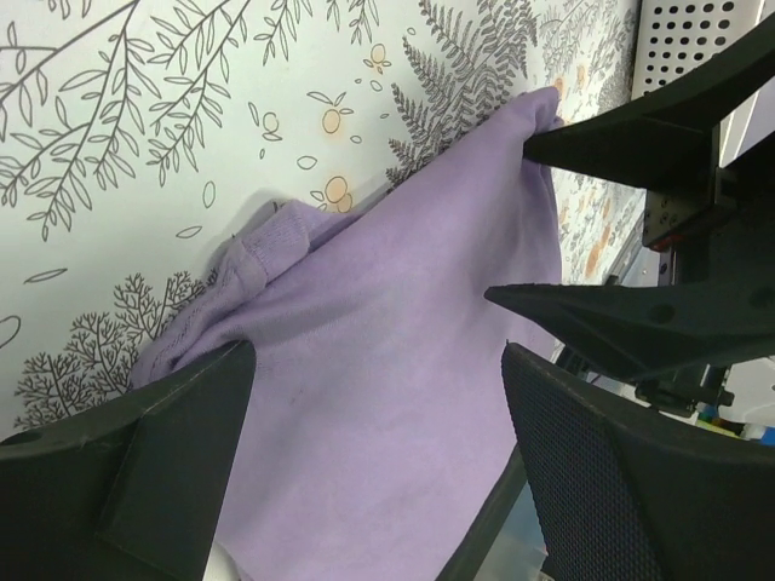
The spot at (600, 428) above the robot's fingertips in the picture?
no
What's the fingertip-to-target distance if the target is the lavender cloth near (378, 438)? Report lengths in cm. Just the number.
7.7
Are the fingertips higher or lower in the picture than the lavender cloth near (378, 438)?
higher
